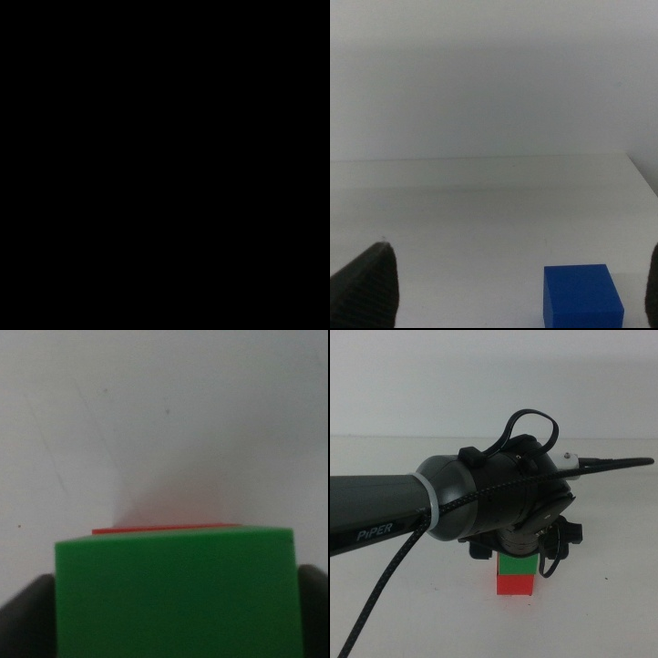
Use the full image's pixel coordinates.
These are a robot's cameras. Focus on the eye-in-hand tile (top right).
How far am I from the blue cube at column 581, row 293, measured at the fingertips, in mm? Return JSON. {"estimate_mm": 209}
